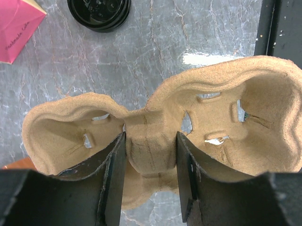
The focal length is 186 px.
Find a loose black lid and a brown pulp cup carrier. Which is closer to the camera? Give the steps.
Loose black lid: at (99, 11), depth: about 27.6 cm
Brown pulp cup carrier: at (155, 118), depth: about 12.7 cm
Depths: 12.7 < 27.6
Answer: brown pulp cup carrier
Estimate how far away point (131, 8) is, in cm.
29.4
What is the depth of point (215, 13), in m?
0.282
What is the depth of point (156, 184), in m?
0.149
